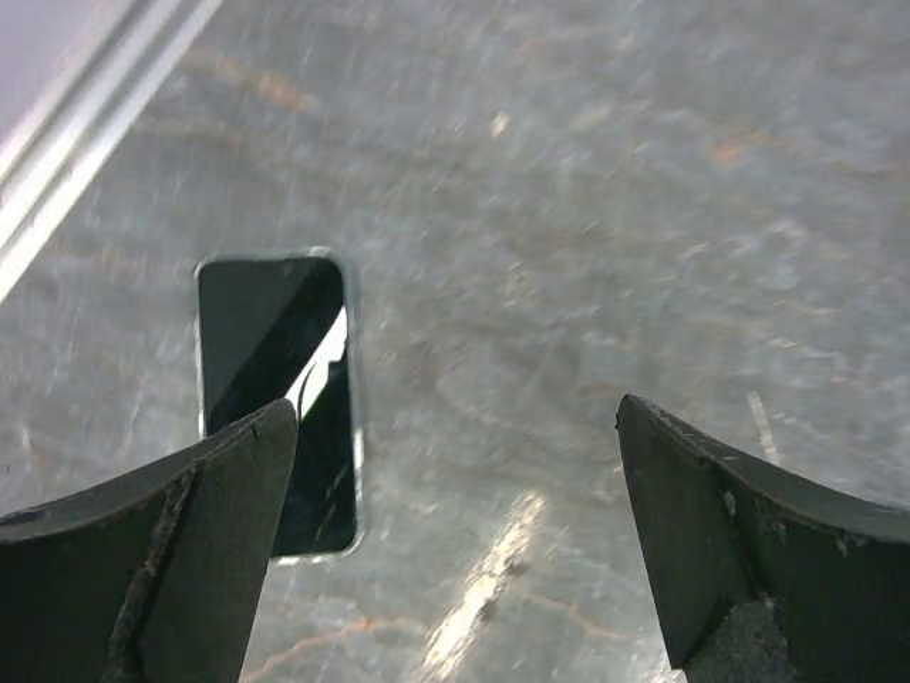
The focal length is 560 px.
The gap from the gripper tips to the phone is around 157 mm.
